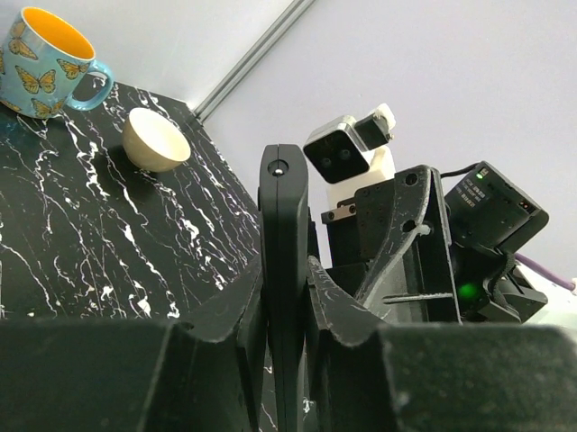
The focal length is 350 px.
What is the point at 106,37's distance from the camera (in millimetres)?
607

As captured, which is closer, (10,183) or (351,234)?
(351,234)

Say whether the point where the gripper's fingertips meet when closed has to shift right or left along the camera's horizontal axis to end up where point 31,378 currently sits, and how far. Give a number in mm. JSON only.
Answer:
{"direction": "left", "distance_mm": 21}

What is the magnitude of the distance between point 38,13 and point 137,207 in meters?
0.272

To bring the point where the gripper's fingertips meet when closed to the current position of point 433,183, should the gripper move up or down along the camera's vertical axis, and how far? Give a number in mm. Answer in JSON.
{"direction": "up", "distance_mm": 41}

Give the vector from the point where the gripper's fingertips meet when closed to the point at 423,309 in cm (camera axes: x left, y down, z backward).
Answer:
(-7.6, 3.1, -4.6)

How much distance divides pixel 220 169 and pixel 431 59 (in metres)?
0.510

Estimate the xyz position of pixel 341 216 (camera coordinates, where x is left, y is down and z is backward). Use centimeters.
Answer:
(-3.9, -0.2, -26.7)

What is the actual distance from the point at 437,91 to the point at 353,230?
0.595m

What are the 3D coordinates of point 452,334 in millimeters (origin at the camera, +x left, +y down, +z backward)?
(-16, 11, -34)

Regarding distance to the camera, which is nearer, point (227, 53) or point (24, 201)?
point (24, 201)

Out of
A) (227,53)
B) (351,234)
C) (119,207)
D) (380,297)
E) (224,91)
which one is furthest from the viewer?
(224,91)

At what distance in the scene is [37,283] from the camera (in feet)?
1.152

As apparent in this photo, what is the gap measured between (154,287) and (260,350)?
1.286ft

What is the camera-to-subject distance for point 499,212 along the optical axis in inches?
10.06

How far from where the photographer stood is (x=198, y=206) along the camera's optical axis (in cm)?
65.3

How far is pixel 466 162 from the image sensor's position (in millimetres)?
716

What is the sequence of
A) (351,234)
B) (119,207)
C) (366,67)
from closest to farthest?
(351,234) → (119,207) → (366,67)

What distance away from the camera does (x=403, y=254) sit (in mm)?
186

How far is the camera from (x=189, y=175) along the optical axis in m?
0.693

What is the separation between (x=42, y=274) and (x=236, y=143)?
0.626 m

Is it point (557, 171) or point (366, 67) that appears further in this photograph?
point (366, 67)

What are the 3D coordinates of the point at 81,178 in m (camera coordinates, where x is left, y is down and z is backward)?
(0.286, -0.056, -0.479)

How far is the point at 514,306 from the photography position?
30.0cm

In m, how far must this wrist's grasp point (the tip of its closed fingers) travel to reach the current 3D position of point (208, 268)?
0.439

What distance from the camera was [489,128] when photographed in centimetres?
69.4

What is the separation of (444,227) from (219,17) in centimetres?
70.6
